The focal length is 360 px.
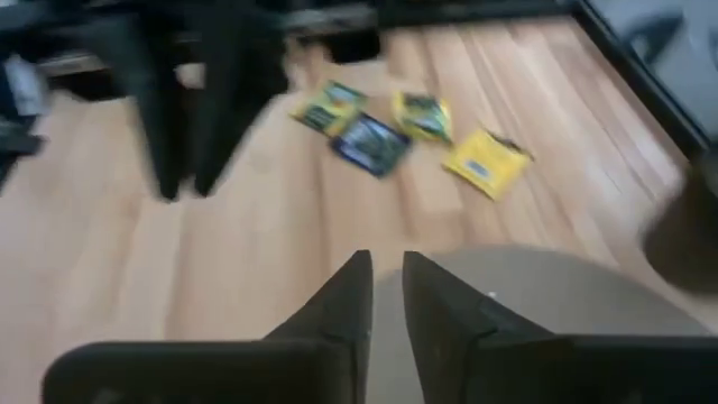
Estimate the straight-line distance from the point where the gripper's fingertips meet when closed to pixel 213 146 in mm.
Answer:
94

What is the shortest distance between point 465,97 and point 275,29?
33.1cm

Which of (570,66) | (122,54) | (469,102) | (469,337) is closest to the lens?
(469,337)

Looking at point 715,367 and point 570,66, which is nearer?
point 715,367

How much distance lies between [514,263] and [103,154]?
44.2cm

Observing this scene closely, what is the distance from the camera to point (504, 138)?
403 millimetres

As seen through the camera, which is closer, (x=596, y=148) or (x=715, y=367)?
(x=715, y=367)

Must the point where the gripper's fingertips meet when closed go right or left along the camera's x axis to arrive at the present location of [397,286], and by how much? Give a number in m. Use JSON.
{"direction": "right", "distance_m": 0.026}

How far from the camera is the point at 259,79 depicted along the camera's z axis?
0.584 feet

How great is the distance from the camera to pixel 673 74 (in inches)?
17.50

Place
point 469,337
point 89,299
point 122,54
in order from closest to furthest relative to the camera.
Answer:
point 469,337
point 122,54
point 89,299

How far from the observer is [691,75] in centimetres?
44.5

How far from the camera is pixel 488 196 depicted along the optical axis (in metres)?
0.362

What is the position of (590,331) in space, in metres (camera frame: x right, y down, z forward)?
(0.189, 0.102, 0.289)

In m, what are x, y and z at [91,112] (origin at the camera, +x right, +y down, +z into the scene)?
(-0.322, -0.111, 0.440)

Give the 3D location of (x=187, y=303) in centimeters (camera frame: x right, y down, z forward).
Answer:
(-14.2, 8.4, 30.7)

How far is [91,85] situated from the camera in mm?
202

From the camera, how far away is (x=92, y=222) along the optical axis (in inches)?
13.90

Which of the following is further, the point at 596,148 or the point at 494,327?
the point at 596,148

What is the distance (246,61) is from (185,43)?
0.036 metres

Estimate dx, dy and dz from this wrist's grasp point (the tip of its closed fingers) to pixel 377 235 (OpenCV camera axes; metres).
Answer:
(0.010, 0.010, 0.232)

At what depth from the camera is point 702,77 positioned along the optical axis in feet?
1.454

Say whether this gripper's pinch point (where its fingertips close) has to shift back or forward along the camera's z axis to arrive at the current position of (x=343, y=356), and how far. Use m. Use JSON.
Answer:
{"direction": "back", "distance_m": 0.070}

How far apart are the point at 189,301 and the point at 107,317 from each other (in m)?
0.068

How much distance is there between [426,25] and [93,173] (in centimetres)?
46.8

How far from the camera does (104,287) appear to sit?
1.036 ft

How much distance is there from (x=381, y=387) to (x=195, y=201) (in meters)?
0.247
